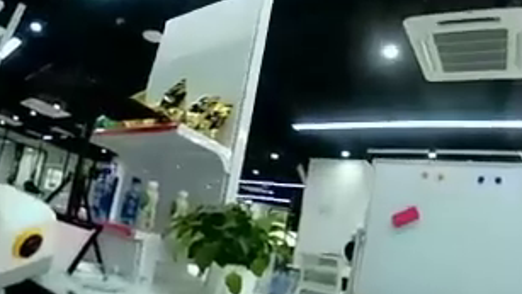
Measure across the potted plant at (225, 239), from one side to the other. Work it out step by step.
Actual size ≈ 26.2 cm
Edges: (204, 208), (255, 282)
Size in the image = √((255 − 204)² + (282 − 208)²) = 90 px
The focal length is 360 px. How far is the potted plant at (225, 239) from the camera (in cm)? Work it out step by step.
Distance from the camera = focal length × actual size / size in the image = 360 × 26.2 / 90 = 104.8 cm
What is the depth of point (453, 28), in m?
1.982
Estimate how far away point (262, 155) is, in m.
5.710
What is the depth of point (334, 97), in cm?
411.2
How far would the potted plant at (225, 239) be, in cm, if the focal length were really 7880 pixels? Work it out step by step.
Distance from the camera = focal length × actual size / size in the image = 7880 × 26.2 / 90 = 2294.0 cm
